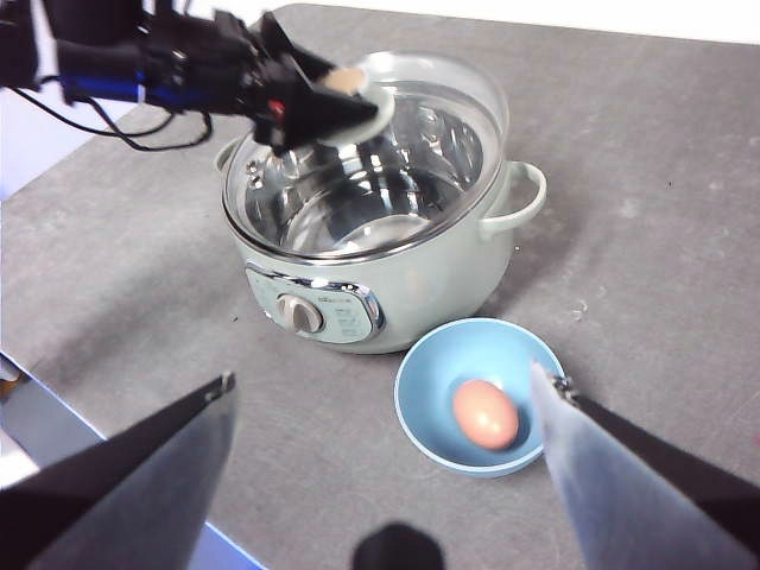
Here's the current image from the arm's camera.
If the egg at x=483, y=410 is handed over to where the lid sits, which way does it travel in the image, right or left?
Left.
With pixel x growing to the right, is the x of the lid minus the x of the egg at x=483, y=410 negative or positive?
Negative.
